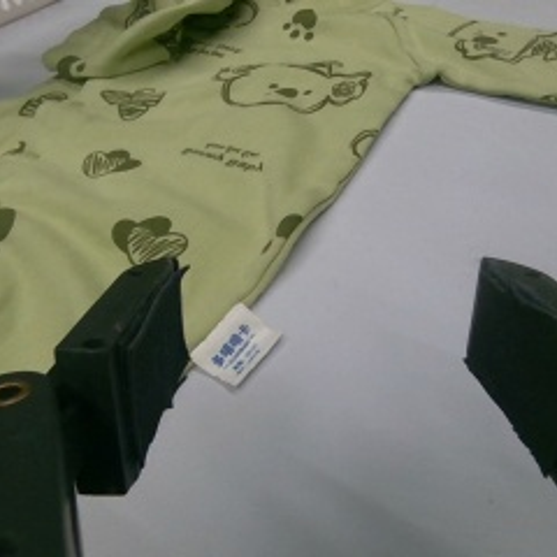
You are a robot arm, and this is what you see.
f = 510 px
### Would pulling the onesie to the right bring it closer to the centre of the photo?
Yes.

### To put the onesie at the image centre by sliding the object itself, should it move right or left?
Right.

